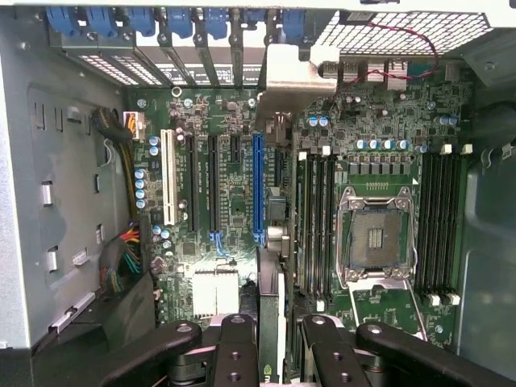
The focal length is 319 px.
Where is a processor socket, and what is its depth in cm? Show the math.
Position in the image: (377, 239)
Edge pixels: (375, 283), (376, 197)
Size in the image = √((376 - 375)² + (283 - 197)²) = 86 px
Actual size ≈ 8.5 cm
Depth = focal length × actual size / size in the image = 319 × 8.5 / 86 = 31.5 cm
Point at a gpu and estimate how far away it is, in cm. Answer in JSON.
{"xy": [271, 306], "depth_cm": 12.6}
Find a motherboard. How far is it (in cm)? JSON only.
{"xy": [233, 201], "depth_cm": 30.3}
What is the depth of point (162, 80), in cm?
26.3
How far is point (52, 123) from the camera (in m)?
0.183
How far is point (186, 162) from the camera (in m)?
0.296
